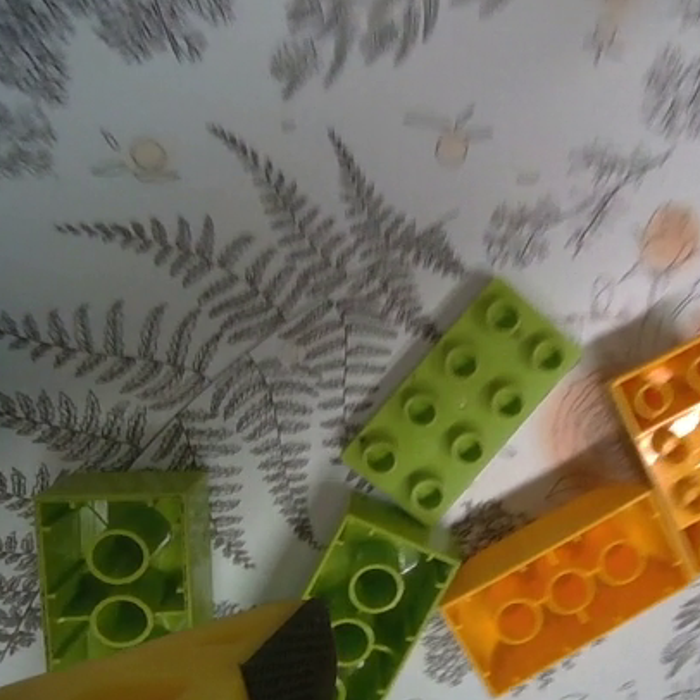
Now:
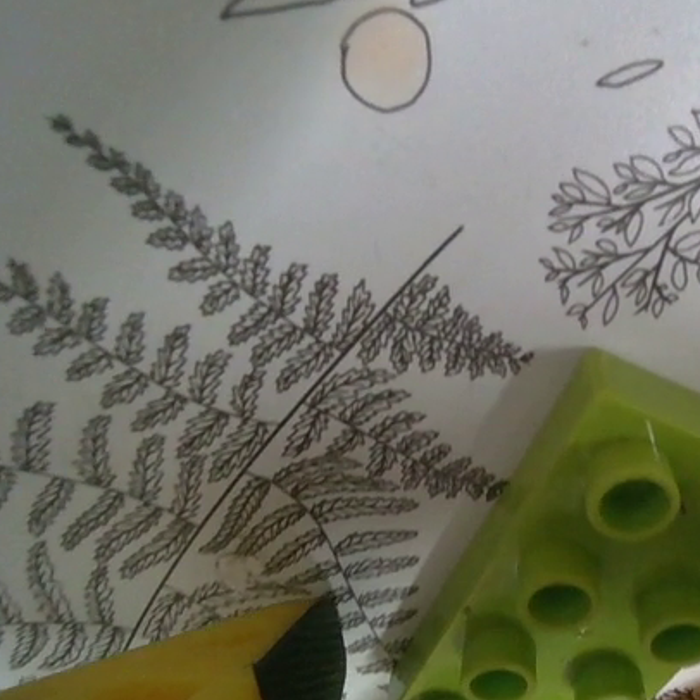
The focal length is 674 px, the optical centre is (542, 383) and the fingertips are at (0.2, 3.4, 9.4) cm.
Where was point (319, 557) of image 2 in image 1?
[337, 356]
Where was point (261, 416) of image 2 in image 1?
[346, 270]
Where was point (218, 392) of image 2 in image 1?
[333, 253]
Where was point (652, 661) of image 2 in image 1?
[494, 418]
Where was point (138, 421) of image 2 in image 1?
[290, 257]
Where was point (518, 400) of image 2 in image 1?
[457, 293]
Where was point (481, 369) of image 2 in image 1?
[447, 273]
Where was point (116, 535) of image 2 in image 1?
[241, 315]
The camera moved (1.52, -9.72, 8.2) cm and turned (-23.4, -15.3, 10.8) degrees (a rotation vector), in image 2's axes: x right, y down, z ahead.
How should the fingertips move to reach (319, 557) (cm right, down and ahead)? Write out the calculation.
In image 1: (337, 356)
Lens distortion: small
Without the rotation = (337, 356) rotated by (23.4, 15.3, -10.8) degrees = (486, 93)
Shift in y = 93 - 557 = -464 px
Pixels from centre = 93 - 383 = -290 px
Depth = (focal length · move down - pixels from centre · move ahead) / shift = (674 · (-9.72) - (-290) · 8.2) / (-464) = (-6551.28 - (-2378)) / (-464) = -4173.28 / (-464) = 9.0 cm
Right of the camera = (x - centre x) · depth / focal length = (319 - 542) · 9.0 / 674 = -3.0 cm
Down from the camera = (y - centre y) · depth / focal length = (557 - 383) · 9.0 / 674 = 2.3 cm
From the fingertips = (right, down, depth) - fingertips = (-3.0, 2.3, 9.0) - (0.2, 3.4, 9.4) = (-3.2, -1.1, -0.4) cm
Would closing now pinch that exact spot? maybe
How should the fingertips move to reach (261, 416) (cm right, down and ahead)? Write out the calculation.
In image 1: (346, 270)
Lens distortion: small
Without the rotation = (346, 270) rotated by (23.4, 15.3, -10.8) degrees = (470, -10)
Shift in y = -10 - 416 = -426 px
Pixels from centre = -10 - 383 = -393 px
Depth = (focal length · move down - pixels from centre · move ahead) / shift = (674 · (-9.72) - (-393) · 8.2) / (-426) = (-6551.28 - (-3222.6)) / (-426) = -3328.68 / (-426) = 7.8 cm
Right of the camera = (x - centre x) · depth / focal length = (261 - 542) · 7.8 / 674 = -3.3 cm
Down from the camera = (y - centre y) · depth / focal length = (416 - 383) · 7.8 / 674 = 0.4 cm
From the fingertips = (right, down, depth) - fingertips = (-3.3, 0.4, 7.8) - (0.2, 3.4, 9.4) = (-3.5, -3.0, -1.6) cm
Would closing now pinch that exact spot? no
